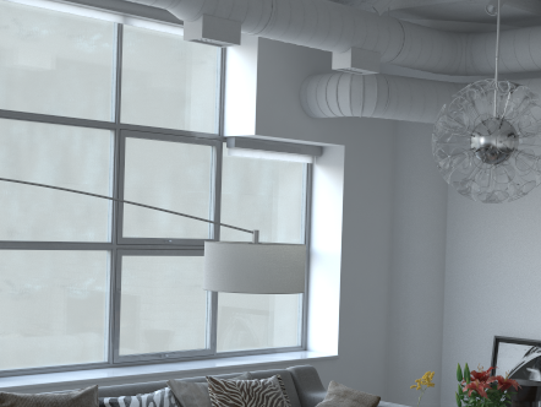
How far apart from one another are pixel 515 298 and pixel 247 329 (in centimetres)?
2213

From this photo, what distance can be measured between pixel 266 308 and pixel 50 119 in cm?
2423

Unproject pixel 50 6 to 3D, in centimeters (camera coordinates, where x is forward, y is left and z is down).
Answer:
(666, 132, -118)

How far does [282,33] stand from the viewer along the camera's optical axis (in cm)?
668

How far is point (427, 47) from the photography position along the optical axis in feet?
24.9

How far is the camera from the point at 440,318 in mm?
8481

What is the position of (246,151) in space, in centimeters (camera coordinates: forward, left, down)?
(782, 17, -37)

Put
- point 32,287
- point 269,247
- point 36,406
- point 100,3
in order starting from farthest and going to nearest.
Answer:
point 32,287 > point 100,3 > point 36,406 > point 269,247

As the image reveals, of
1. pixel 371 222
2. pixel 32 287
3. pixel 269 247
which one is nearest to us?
pixel 269 247

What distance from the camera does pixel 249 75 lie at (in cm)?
753

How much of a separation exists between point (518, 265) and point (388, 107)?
1.60 metres

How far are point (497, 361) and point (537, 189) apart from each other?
1.31 meters

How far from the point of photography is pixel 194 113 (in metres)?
28.3

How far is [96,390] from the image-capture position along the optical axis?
5.41 metres

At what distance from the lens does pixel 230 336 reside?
2917 centimetres

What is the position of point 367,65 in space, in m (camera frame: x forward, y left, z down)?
(7.23, -0.65, -0.91)

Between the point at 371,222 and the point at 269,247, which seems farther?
the point at 371,222

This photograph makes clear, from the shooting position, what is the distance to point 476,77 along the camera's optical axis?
330 inches

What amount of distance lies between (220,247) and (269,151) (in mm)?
3510

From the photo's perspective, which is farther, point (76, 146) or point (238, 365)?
point (76, 146)

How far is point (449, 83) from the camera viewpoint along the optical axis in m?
7.89

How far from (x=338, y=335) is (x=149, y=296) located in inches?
772
